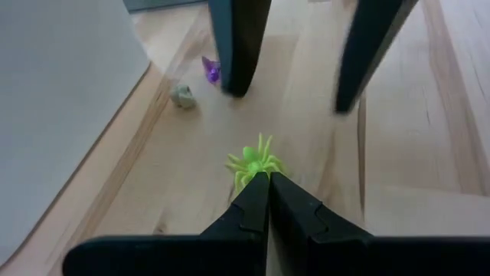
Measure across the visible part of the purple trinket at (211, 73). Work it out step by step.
True span ≈ 1.5 cm
Endpoints: (211, 60), (211, 82)
Apparent span = 82 - 60 = 22 px
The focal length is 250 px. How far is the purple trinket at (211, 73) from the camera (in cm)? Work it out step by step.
Distance = focal length · true span / apparent span = 250 · 1.5 / 22 = 17.0 cm
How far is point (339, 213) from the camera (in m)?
0.098
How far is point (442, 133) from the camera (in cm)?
10.7
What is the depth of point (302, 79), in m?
0.148
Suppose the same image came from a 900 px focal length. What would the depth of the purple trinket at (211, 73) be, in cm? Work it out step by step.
Distance = focal length · true span / apparent span = 900 · 1.5 / 22 = 61.4 cm
